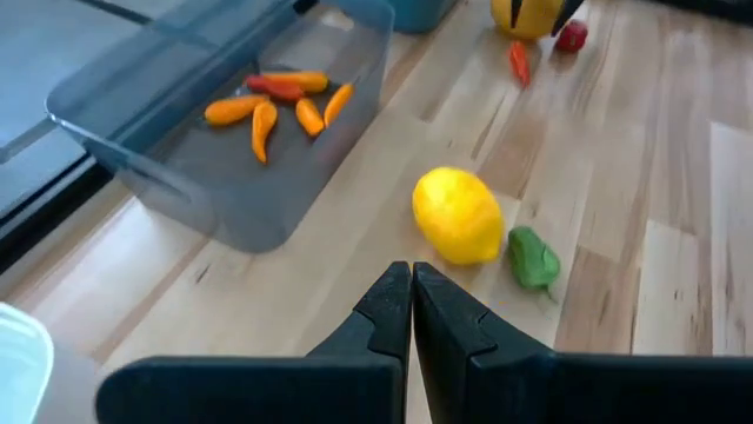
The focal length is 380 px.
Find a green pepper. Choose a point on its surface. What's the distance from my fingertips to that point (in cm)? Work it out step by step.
Where the fingertips would meet: at (414, 282), depth ~ 11.0 cm
Green pepper: at (534, 259), depth ~ 23.4 cm
Forward = object depth - fingertip depth = 23.4 - 11.0 = 12.4 cm
Right of the fingertips ~ 8.6 cm
Down from the fingertips ~ 0.8 cm
Distance = sqrt(forward**2 + right**2 + down**2) = sqrt(12.4**2 + 8.6**2 + 0.8**2) = 15.1 cm
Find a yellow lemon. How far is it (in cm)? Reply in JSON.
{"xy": [458, 217], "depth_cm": 21.8}
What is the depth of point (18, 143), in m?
1.403
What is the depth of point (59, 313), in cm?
22.0
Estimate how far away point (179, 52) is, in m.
0.275
